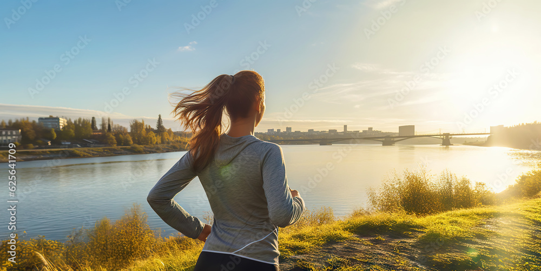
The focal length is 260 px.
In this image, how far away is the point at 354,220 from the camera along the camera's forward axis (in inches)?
289

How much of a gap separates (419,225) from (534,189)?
14980 millimetres

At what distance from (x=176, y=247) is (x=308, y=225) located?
16.4 ft

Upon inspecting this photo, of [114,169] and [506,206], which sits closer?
[506,206]

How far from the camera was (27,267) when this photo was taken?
26.9 ft

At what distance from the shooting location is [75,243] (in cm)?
1174

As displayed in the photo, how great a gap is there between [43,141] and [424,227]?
301 ft

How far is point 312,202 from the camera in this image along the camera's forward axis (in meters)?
20.5

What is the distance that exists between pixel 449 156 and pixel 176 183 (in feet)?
212

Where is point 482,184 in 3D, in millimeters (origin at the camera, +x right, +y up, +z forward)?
(11360, -2626, 13836)

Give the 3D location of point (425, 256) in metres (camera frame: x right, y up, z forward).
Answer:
(2.81, -2.19, 4.68)

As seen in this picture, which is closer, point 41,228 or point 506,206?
point 506,206

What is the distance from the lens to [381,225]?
269 inches

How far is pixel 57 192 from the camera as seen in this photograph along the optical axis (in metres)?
29.4

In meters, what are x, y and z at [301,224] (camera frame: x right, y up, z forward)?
(1.29, -3.70, 10.73)

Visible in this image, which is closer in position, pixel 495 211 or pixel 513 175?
pixel 495 211

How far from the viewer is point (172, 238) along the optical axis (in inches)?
454

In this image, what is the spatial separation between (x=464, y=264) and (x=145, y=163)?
58.8 metres

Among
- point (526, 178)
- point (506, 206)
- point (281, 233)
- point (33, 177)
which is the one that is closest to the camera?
point (281, 233)

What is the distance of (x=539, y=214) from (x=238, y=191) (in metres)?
9.87

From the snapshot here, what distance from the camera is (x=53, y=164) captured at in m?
58.8

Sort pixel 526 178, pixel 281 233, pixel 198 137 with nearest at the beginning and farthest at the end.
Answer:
pixel 198 137 → pixel 281 233 → pixel 526 178

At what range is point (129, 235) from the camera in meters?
10.6
